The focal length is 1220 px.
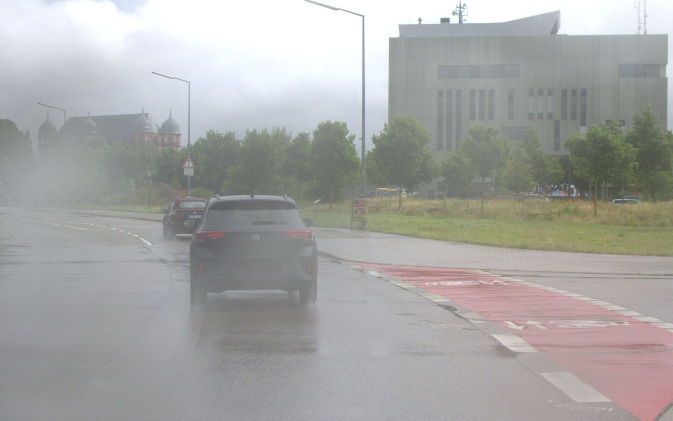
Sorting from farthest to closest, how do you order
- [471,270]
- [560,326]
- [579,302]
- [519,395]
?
[471,270]
[579,302]
[560,326]
[519,395]

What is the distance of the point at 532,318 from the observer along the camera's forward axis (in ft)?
50.0

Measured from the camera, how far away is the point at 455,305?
17.1 metres

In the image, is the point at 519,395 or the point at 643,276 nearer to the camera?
the point at 519,395

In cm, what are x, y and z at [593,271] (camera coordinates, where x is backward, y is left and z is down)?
(-2380, -502, 118)

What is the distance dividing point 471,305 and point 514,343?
4447 mm

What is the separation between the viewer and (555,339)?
13022 millimetres

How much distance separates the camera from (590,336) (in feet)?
42.6

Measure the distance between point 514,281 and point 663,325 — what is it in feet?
24.9

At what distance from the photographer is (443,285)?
20835 millimetres

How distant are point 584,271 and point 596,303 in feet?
21.5

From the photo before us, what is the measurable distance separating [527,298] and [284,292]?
394 centimetres

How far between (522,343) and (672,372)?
96.4 inches

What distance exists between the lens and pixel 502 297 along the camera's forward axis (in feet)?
59.2

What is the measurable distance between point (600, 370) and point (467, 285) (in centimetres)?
1011

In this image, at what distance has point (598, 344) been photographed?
1267 cm

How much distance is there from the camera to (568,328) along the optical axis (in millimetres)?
13921

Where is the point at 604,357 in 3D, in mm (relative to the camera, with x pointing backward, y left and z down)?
(-11488, -2532, 1378)

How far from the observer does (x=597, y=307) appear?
16.3 m

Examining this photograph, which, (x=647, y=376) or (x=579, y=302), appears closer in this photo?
(x=647, y=376)

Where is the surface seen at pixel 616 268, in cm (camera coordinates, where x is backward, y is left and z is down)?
(-2463, -567, 116)

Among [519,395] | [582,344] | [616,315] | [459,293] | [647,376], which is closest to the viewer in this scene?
[519,395]

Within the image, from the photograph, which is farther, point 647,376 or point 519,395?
point 647,376
